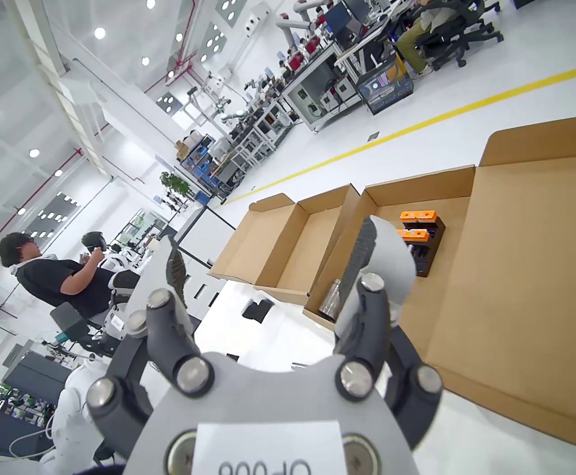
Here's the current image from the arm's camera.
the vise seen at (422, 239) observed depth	0.35 metres
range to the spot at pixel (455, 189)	0.38 metres
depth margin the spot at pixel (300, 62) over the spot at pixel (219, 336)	2.55 metres
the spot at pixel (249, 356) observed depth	0.53 metres
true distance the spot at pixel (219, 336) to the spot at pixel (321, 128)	3.74 metres
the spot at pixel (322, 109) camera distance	3.36 metres
